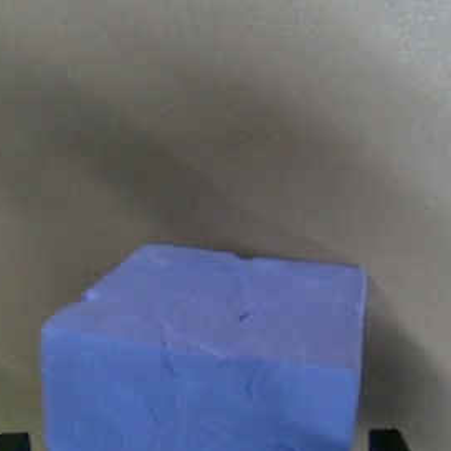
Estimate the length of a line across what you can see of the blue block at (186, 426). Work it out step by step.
True size ≈ 5.8 cm
Opposite edges: (45, 411), (349, 445)
Apparent size = √((349 − 45)² + (445 − 411)²) = 306 px
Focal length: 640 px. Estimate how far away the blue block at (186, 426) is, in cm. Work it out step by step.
Depth = focal length × true size ÷ apparent size = 640 × 5.8 ÷ 306 = 12.1 cm
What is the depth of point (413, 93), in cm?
14.9
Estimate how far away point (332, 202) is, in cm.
15.9
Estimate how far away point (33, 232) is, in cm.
17.6
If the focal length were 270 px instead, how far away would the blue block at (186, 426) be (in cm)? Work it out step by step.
Depth = focal length × true size ÷ apparent size = 270 × 5.8 ÷ 306 = 5.1 cm
